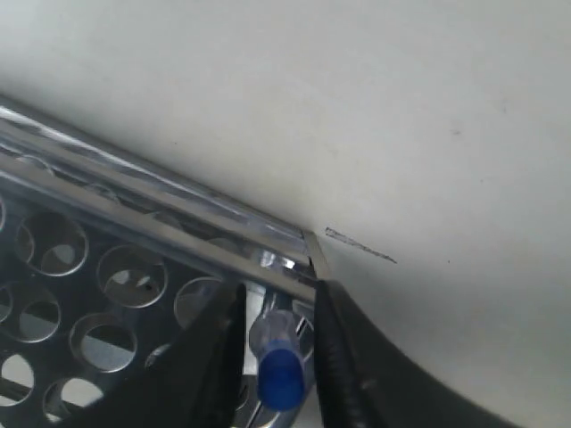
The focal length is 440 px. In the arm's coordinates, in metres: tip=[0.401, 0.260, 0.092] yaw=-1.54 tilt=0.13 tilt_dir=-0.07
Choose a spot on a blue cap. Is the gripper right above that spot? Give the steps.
Blue cap: at (282, 392)
Where the gripper would land: (282, 312)
Offset right in the image ≈ 0.000 m
Offset up in the image ≈ -0.004 m
Image right, in the arm's axes = (cos(yaw), sin(yaw)) = (cos(-1.54), sin(-1.54)) = (0.031, -1.000)
Image up, in the arm's axes = (-sin(yaw), cos(yaw)) = (1.000, 0.031)
Move = offset right × image right + offset up × image up = 0.000 × (0.031, -1.000) + (-0.004) × (1.000, 0.031) = (-0.004, 0.000) m
Target = tip + move = (0.401, 0.260) + (-0.004, 0.000) = (0.397, 0.260) m
Length of the move = √((-0.004)² + 0.000²) = 0.004 m
Lined up (within 0.02 m)? 0.004 < 0.02, so yes
